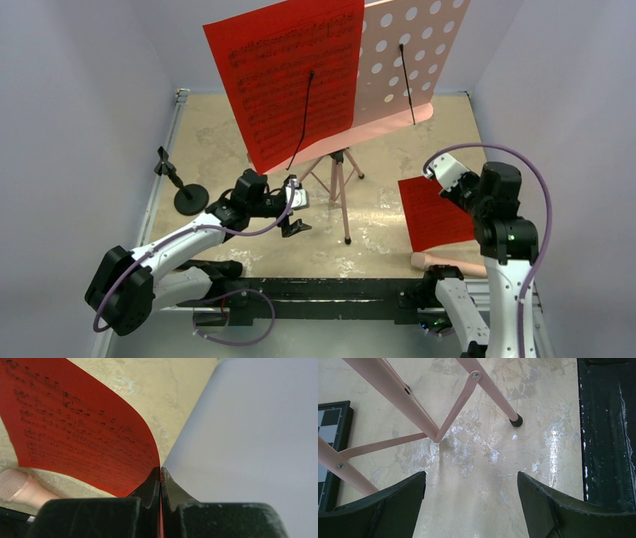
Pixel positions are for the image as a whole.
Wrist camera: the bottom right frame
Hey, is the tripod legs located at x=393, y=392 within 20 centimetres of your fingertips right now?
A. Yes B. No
A
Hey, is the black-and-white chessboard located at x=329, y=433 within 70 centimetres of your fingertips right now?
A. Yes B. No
A
